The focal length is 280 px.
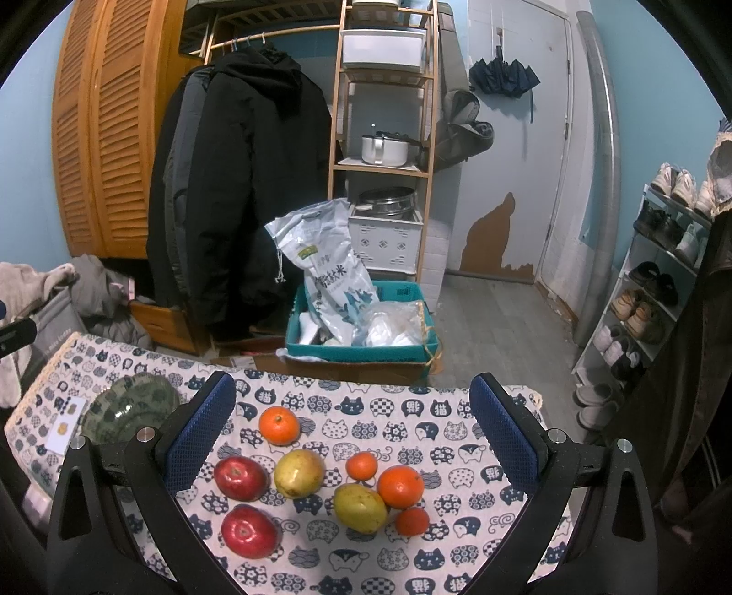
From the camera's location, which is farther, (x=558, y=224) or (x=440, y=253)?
(x=558, y=224)

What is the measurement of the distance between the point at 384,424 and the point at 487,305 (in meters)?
1.239

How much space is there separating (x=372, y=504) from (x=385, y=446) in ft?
0.434

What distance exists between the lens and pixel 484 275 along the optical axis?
1.702 metres

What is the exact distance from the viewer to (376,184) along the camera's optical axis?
999 mm

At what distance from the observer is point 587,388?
0.826 meters

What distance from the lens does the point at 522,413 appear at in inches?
2.93

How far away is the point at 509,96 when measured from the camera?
108.8 cm

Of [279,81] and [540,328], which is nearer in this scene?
[279,81]

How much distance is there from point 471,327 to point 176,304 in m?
1.237

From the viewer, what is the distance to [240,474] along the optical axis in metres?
0.285

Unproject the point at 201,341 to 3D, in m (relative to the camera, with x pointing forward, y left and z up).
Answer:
(0.983, 0.596, -0.176)

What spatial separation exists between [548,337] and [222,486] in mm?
1510

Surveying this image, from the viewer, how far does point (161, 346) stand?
993mm

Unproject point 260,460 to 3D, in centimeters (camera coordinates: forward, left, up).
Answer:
(35.8, 14.1, -24.8)

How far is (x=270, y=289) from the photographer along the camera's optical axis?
0.733 meters

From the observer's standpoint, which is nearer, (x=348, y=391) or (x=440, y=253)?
(x=348, y=391)

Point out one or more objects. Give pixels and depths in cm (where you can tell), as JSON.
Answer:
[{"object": "teal box", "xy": [362, 350], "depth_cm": 60.8}, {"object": "bowl", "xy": [131, 408], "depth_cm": 39.3}, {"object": "shoe rack", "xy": [641, 298]}]
